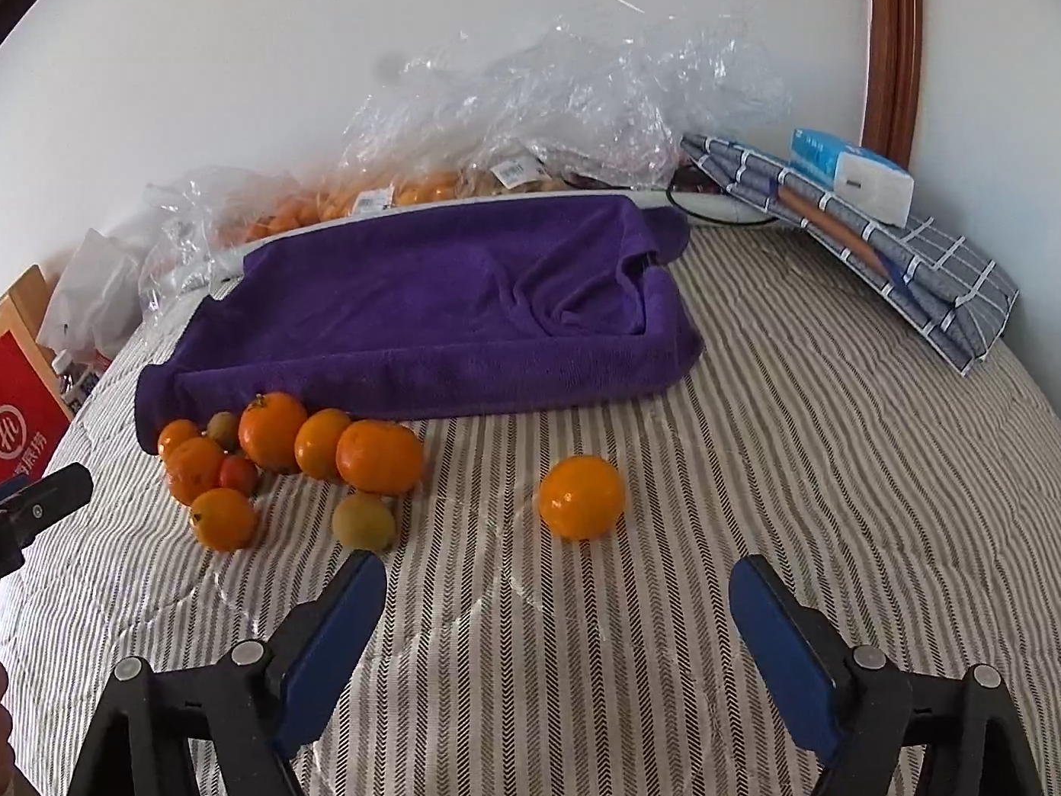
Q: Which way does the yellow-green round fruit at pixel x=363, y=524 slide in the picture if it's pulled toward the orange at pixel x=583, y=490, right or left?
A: right
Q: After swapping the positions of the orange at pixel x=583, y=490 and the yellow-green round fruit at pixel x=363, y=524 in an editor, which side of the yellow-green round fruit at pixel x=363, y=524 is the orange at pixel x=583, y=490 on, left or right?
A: left
